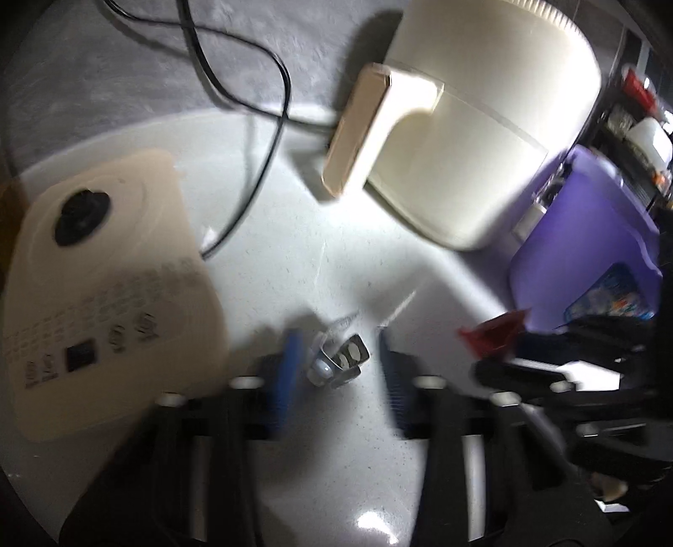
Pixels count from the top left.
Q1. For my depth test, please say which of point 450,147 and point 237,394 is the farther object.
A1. Point 450,147

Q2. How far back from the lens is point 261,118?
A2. 9.3 inches

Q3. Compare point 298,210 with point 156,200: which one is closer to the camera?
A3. Point 156,200

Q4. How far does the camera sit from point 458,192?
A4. 7.5 inches

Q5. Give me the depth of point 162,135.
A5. 7.3 inches

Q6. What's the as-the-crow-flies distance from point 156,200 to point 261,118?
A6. 6.0 inches

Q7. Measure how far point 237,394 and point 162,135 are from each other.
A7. 9.7 inches

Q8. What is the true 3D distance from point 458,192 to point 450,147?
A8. 1.5 inches

